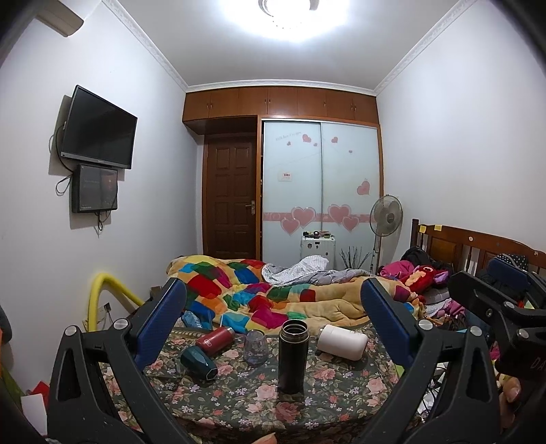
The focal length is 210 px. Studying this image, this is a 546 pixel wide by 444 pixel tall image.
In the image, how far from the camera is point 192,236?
9.684 feet

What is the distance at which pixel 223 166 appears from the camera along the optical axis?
3045 mm

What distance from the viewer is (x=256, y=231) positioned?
8.051 ft

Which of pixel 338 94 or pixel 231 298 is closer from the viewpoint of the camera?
pixel 231 298

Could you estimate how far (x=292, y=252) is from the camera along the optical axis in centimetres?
249.4

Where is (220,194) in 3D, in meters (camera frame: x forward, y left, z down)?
(3.079, 0.793, -0.377)

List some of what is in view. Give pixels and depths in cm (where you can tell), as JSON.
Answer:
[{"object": "floral-cloth table", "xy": [238, 403]}, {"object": "white cup", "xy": [342, 342], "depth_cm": 47.8}, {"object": "clear glass", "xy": [256, 347]}, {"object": "yellow tube", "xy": [95, 294]}, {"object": "dark green cup", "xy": [198, 362], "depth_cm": 41.0}, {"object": "patchwork blanket", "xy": [258, 293], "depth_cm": 106.8}]

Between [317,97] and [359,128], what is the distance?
2.169 feet

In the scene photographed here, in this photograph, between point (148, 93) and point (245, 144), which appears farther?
point (245, 144)

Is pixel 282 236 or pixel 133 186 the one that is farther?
pixel 282 236

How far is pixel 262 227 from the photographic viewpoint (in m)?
2.494

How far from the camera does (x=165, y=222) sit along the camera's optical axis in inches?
84.11

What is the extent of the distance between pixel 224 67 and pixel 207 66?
194 millimetres

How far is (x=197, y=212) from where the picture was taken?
10.215ft

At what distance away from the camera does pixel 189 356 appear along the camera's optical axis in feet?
1.385

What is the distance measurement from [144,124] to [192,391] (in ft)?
6.632

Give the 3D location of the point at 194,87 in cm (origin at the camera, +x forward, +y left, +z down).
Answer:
(226.2, 106.5, -177.9)

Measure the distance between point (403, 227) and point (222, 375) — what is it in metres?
2.136
